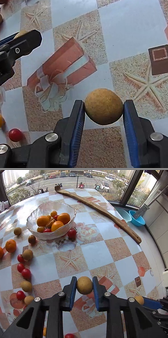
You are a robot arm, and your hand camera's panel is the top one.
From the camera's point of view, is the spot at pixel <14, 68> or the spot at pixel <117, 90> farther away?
The spot at pixel <14, 68>
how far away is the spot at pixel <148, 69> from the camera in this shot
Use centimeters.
About 14.4cm
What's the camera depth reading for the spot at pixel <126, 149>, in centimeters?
About 15.1cm
